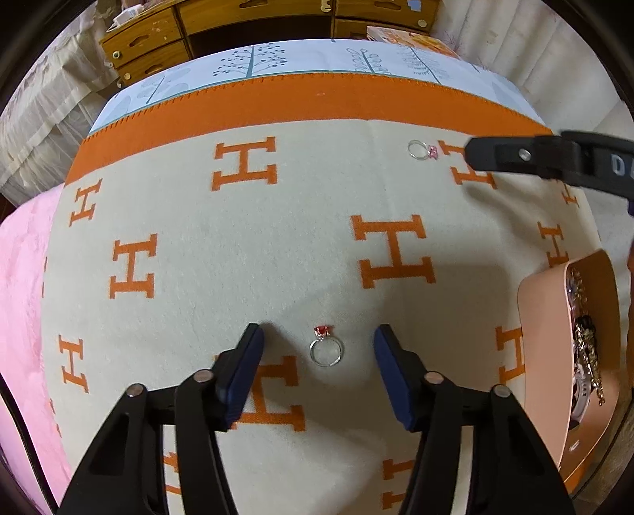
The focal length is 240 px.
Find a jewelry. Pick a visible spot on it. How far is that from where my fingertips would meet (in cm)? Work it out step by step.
Where the fingertips would meet: pixel (314, 332), depth ≈ 13.1 cm
Jewelry: pixel (322, 331), depth ≈ 12.5 cm
Forward = object depth - fingertip depth = 12.5 - 13.1 = -0.6 cm
Right of the fingertips ≈ 0.4 cm
Down from the fingertips ≈ -0.2 cm
Straight-line distance = √(forward² + right² + down²) = √((-0.6)² + 0.4² + (-0.2)²) = 0.7 cm
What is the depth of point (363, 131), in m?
0.159
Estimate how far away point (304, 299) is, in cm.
12.9
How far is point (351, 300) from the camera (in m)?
0.129
